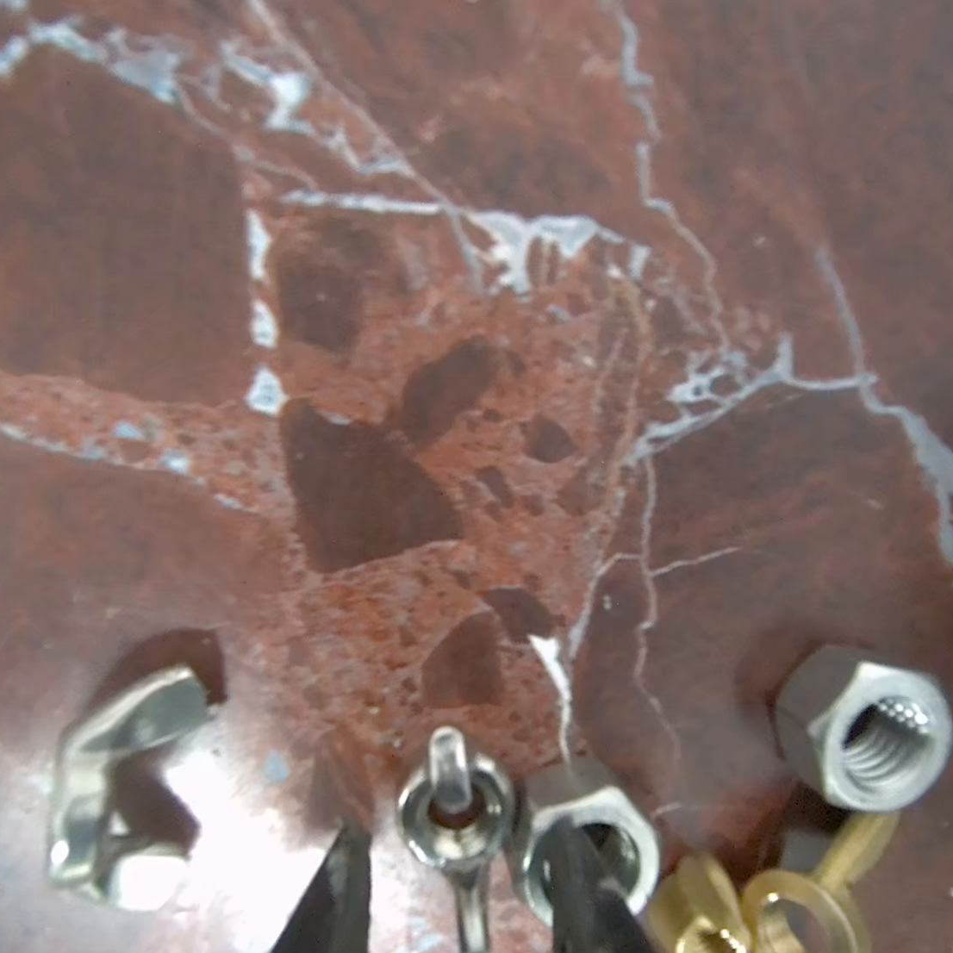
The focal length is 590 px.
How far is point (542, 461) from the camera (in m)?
0.10
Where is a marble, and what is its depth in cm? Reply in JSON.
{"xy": [305, 346], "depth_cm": 9.1}
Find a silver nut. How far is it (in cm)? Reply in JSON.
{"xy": [862, 716], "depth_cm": 10.4}
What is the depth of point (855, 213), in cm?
9.7
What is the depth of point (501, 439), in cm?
9.6
